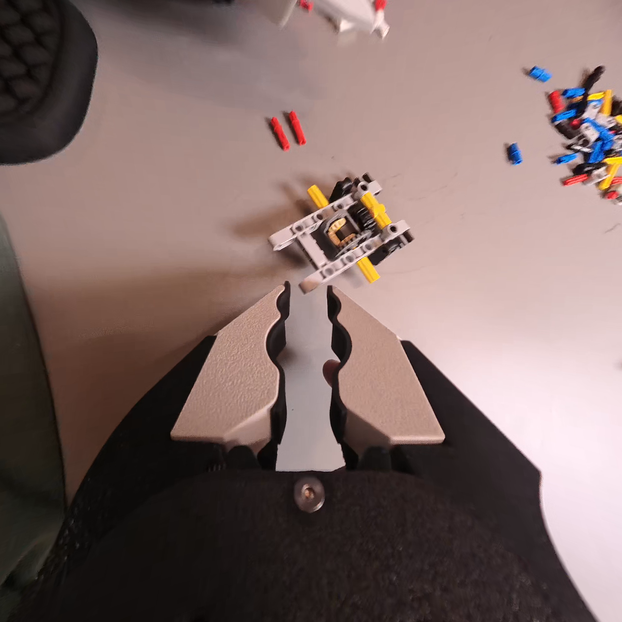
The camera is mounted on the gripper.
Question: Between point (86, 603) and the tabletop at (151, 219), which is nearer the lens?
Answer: Pretty sure it's point (86, 603).

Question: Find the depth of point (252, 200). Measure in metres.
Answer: Close to 0.181 metres.

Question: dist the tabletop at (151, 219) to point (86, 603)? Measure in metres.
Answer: My estimate is 0.188 metres.

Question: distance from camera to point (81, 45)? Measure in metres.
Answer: 0.174 metres or so.

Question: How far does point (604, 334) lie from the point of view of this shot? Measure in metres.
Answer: Roughly 0.185 metres from the viewpoint.

